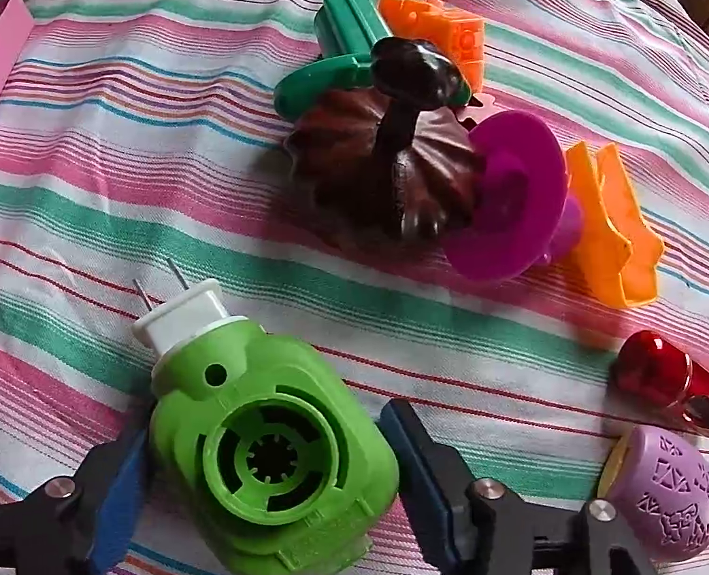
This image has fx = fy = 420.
- depth reading for the surface at [466, 394]: 0.129 m
- depth reading for the surface at [97, 267]: 0.126 m
- depth reading for the surface at [387, 29]: 0.142 m
- depth reading for the surface at [533, 196]: 0.114 m
- depth reading for the surface at [465, 370]: 0.132 m
- depth reading for the surface at [166, 544]: 0.098 m
- viewer distance to the surface at [113, 304]: 0.122 m
